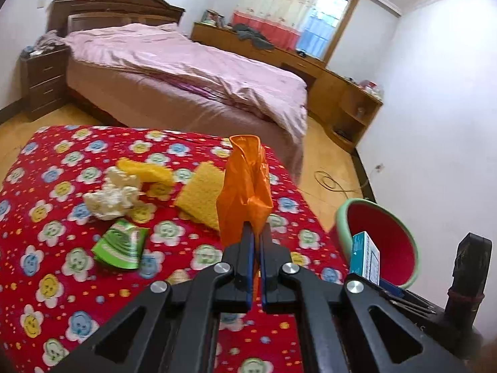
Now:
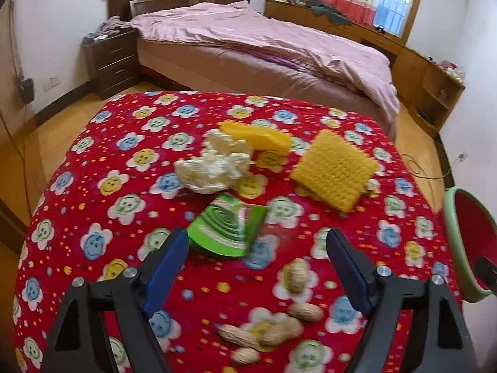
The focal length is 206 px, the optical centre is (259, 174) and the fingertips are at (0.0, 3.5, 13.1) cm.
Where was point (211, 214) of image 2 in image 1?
[111, 236]
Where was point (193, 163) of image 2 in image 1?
[97, 195]
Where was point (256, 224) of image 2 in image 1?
[142, 243]
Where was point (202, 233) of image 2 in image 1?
[105, 251]
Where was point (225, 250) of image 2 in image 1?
[123, 264]
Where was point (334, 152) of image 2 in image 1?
[210, 181]
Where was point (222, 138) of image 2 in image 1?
[118, 174]
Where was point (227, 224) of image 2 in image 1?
[123, 244]
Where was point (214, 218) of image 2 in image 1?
[113, 239]
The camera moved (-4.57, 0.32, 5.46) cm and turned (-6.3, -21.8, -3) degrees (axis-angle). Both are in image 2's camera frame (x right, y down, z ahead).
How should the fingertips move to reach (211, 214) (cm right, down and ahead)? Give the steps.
Same point in image 1: (111, 236)
Lens distortion: too large to triangulate
Depth ≈ 17.5 cm
Right of the camera ≈ -4.2 cm
Down from the camera ≈ 3.5 cm
Offset = (right, down, depth) - fingertips = (-4.2, 3.5, 17.5) - (0.0, 3.5, 13.1) = (-4.2, 0.0, 4.4) cm
Would the fingertips close on that exact spot? no
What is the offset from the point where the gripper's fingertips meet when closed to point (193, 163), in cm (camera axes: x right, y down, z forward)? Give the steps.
Same point in image 1: (97, 195)
Lens distortion: too large to triangulate
Depth ≈ 18.6 cm
Right of the camera ≈ -6.1 cm
Down from the camera ≈ -1.1 cm
Offset = (right, down, depth) - fingertips = (-6.1, -1.1, 18.6) - (0.0, 3.5, 13.1) = (-6.1, -4.6, 5.5) cm
Would the fingertips close on that exact spot? no
